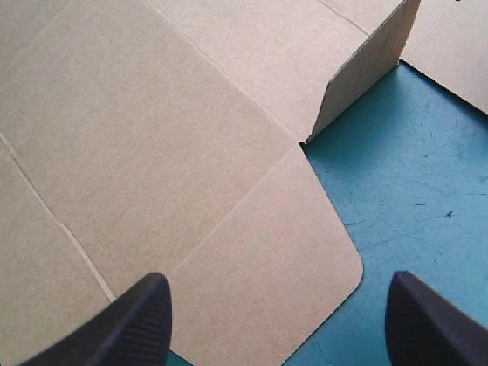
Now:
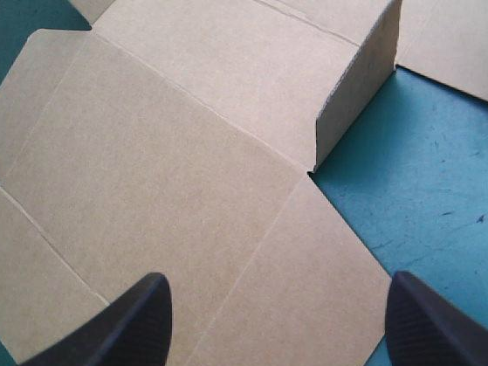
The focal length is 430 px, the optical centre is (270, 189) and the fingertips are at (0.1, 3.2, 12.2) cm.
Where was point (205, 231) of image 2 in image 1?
[187, 182]
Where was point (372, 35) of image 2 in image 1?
[391, 18]
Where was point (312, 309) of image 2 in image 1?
[278, 270]
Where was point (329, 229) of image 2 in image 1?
[310, 199]
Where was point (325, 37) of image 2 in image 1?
[338, 21]
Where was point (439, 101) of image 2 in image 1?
[433, 101]
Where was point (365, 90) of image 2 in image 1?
[370, 74]
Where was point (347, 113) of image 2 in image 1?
[350, 92]
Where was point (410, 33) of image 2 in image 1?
[418, 33]
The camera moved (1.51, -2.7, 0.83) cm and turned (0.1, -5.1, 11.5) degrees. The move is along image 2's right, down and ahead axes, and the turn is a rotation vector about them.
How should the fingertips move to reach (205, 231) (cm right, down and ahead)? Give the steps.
In image 1: (187, 182)
Lens distortion: small
Without the rotation = (187, 182) rotated by (-0.1, 5.1, -11.5) degrees = (226, 196)
Parallax in y = 196 − 231 = -35 px
Pixels from centre = 196 − 189 = 7 px
Depth = (focal length × move down − pixels from centre × move ahead) / parallax = (430 × (-2.7) − 7 × 0.83) / (-35) = (-1161 − 5.81) / (-35) = -1166.81 / (-35) = 33.3 cm
Right of the camera = (x − centre x) × depth / focal length = (205 − 270) × 33.3 / 430 = -5.0 cm
Down from the camera = (y − centre y) × depth / focal length = (231 − 189) × 33.3 / 430 = 3.3 cm
From the fingertips = (right, down, depth) − fingertips = (-5.0, 3.3, 33.3) − (0.1, 3.2, 12.2) = (-5.1, 0.1, 21.1) cm
Between the fingers? no
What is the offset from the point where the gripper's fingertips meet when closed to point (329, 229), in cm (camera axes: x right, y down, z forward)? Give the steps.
In image 1: (310, 199)
Lens distortion: small
Without the rotation = (310, 199) rotated by (-0.1, 5.1, -11.5) degrees = (350, 188)
Parallax in y = 188 − 229 = -41 px
Pixels from centre = 188 − 189 = -1 px
Depth = (focal length × move down − pixels from centre × move ahead) / parallax = (430 × (-2.7) − (-1) × 0.83) / (-41) = (-1161 − (-0.83)) / (-41) = -1160.17 / (-41) = 28.3 cm
Right of the camera = (x − centre x) × depth / focal length = (329 − 270) × 28.3 / 430 = 3.9 cm
Down from the camera = (y − centre y) × depth / focal length = (229 − 189) × 28.3 / 430 = 2.6 cm
From the fingertips = (right, down, depth) − fingertips = (3.9, 2.6, 28.3) − (0.1, 3.2, 12.2) = (3.8, -0.6, 16.1) cm
Between the fingers? no
